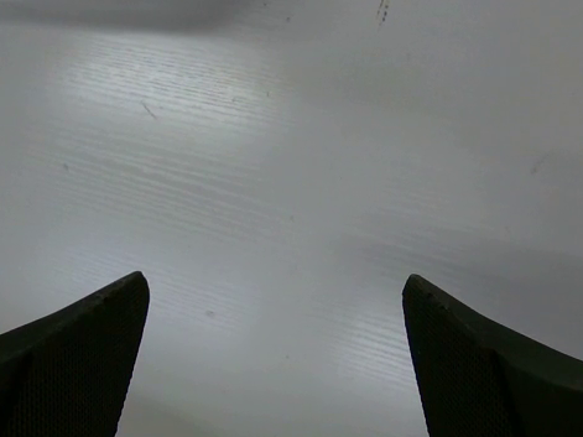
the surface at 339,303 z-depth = 32 cm.
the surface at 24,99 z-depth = 33 cm.
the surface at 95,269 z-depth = 34 cm.
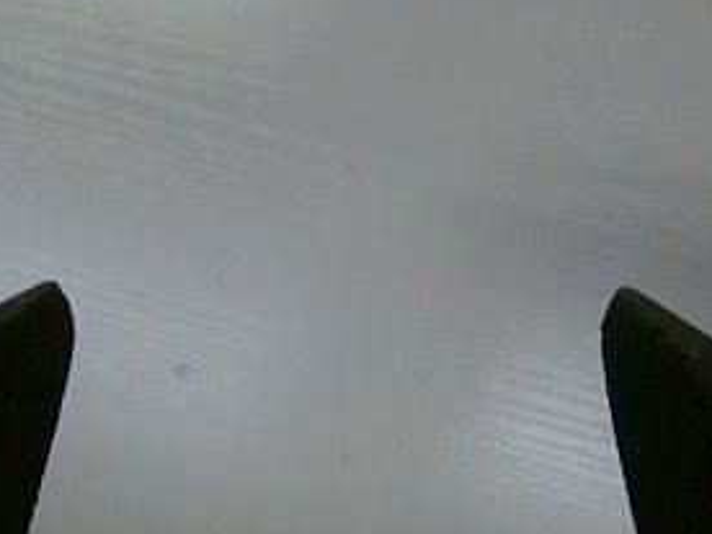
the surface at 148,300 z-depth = 33 cm.
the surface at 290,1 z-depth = 30 cm.
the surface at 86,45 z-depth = 31 cm.
